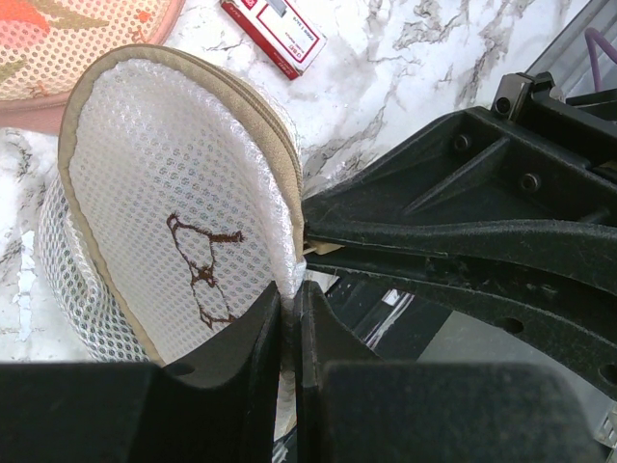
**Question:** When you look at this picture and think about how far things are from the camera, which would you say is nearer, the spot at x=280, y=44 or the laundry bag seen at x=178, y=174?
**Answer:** It looks like the laundry bag seen at x=178, y=174 is nearer.

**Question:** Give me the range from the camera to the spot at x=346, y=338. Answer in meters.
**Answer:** The camera is 0.091 m from the spot at x=346, y=338.

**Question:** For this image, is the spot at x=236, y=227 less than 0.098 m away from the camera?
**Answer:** No.

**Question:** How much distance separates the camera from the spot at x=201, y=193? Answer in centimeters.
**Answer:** Its depth is about 14.3 cm.

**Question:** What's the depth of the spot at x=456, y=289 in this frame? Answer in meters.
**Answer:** Roughly 0.137 m from the viewpoint.

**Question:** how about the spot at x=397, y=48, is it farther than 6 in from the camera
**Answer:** Yes.

